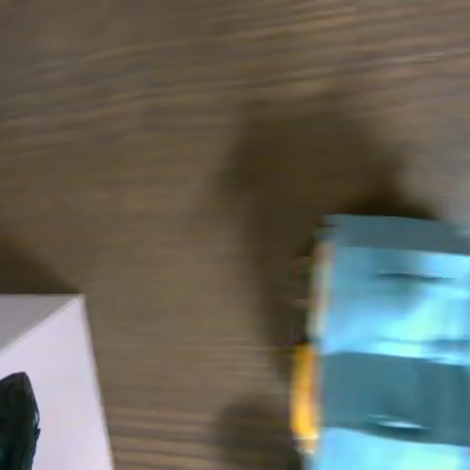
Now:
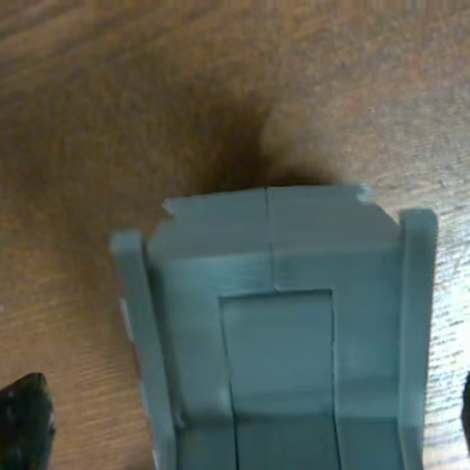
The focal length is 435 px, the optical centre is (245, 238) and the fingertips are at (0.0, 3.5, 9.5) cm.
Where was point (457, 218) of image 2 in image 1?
out of view
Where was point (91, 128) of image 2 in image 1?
[291, 154]
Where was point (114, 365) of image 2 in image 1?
[250, 322]
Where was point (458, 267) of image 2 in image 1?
out of view
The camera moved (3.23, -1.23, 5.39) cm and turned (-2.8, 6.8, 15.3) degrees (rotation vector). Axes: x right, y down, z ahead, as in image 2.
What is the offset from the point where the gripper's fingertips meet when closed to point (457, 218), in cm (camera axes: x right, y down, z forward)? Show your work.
Match in image 1: out of view, so can't triangulate
Estimated depth ≈ 12.8 cm
Right of the camera = (x - centre x) · depth / focal length = (457 - 245) · 12.8 / 435 = 6.2 cm
Down from the camera = (y - centre y) · depth / focal length = (218 - 238) · 12.8 / 435 = -0.6 cm
From the fingertips = (right, down, depth) - fingertips = (6.2, -0.6, 12.8) - (0.0, 3.5, 9.5) = (6.2, -4.1, 3.3) cm
Would closing now pinch that exact spot? no
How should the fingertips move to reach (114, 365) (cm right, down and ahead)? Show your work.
Match in image 1: (250, 322)
Lens distortion: small
Corrected for the turn = (250, 322) rotated by (2.8, -6.8, -15.3) degrees = (218, 303)
Parallax in x = 218 - 114 = 104 px
Pixels from centre = 218 - 245 = -27 px
Depth = (focal length · move right - pixels from centre · move ahead) / parallax = (435 · 3.23 - (-27) · 5.39) / 104 = (1405.05 - (-145.53)) / 104 = 1550.58 / 104 = 14.9 cm
Right of the camera = (x - centre x) · depth / focal length = (114 - 245) · 14.9 / 435 = -4.5 cm
Down from the camera = (y - centre y) · depth / focal length = (365 - 238) · 14.9 / 435 = 4.4 cm
From the fingertips = (right, down, depth) - fingertips = (-4.5, 4.4, 14.9) - (0.0, 3.5, 9.5) = (-4.5, 0.9, 5.4) cm
Would closing now pinch that exact spot? no
